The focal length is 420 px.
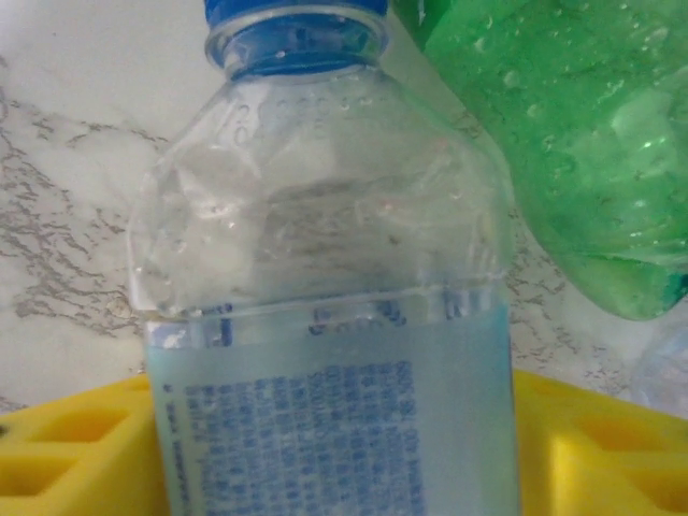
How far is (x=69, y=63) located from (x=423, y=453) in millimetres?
113

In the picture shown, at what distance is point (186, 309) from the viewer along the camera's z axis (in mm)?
61

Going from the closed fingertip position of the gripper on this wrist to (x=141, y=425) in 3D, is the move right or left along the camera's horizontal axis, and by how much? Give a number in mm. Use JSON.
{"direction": "left", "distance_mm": 34}

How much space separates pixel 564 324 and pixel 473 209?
0.219 feet

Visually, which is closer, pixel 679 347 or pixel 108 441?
pixel 108 441

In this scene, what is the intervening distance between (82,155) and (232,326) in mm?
72

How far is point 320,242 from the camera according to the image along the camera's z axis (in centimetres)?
6.1

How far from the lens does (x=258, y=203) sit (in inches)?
2.46

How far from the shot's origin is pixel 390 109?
0.070 metres

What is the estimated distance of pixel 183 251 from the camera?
0.064 metres

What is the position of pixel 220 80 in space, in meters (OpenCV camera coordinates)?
(-0.030, -0.043, 0.102)

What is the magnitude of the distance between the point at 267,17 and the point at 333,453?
6.9cm

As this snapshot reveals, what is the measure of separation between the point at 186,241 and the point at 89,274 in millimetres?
56

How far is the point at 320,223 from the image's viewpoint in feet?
0.201

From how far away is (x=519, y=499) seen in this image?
7.1 cm

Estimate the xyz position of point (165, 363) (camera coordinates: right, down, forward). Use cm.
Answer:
(-2.6, 1.6, 6.2)

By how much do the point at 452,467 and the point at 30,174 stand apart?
4.39 inches

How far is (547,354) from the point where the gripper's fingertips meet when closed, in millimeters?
58

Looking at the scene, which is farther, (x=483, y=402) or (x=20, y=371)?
(x=20, y=371)

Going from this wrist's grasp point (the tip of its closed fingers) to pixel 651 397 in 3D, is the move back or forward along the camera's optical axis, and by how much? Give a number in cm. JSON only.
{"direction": "forward", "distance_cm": 2.1}

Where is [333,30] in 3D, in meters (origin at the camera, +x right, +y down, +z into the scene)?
(-0.001, -0.038, 0.070)

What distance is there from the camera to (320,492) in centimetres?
5.9

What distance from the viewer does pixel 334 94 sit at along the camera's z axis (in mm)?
70

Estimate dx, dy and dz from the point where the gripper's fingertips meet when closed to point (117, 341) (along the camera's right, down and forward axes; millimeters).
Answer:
(-57, -8, 10)

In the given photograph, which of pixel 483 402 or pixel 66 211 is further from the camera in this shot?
pixel 66 211
